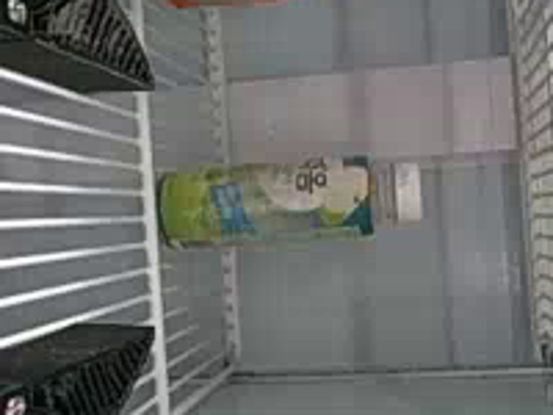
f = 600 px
(1) does the camera sit more than 7 in from the bottle @ <266, 206>
Reply YES or NO.
Solution: YES.
(2) What's the range from the camera to the surface at <479, 123>? Roughly is fine.
Solution: About 20 in.
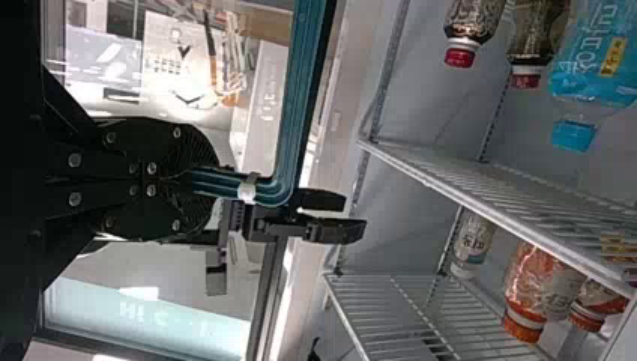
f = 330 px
(3) does the camera sit more than 35 in from the surface at <377, 322>
Reply YES or NO.
Solution: NO.
(4) What's the range from the camera to the surface at <277, 65>? Roughly is fine.
Solution: About 36 in.
